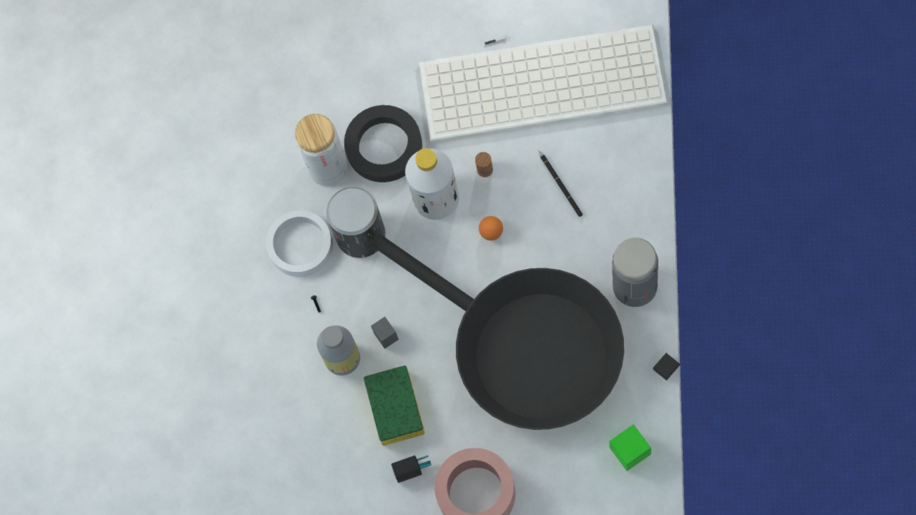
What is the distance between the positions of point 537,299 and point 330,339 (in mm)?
317

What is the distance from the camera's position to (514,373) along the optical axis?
2.990m

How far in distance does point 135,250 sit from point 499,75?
1.983ft

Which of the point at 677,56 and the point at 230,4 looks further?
the point at 677,56

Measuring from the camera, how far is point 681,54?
13.411 feet

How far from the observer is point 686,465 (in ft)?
12.546

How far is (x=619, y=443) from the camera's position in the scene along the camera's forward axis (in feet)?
9.534

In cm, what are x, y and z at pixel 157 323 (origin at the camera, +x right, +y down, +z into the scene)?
(-44.3, 9.7, 306.2)

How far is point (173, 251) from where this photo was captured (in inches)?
121.90

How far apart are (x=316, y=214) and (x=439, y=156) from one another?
23.8 cm

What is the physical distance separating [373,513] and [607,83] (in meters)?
0.731

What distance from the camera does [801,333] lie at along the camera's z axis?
12.752 feet

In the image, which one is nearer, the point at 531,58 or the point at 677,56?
the point at 531,58

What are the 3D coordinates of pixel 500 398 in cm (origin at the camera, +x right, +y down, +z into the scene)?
(6.1, 20.1, 298.0)

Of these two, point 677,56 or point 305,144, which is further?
point 677,56

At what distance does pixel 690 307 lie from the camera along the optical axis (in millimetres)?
3920

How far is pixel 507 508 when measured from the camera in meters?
2.884
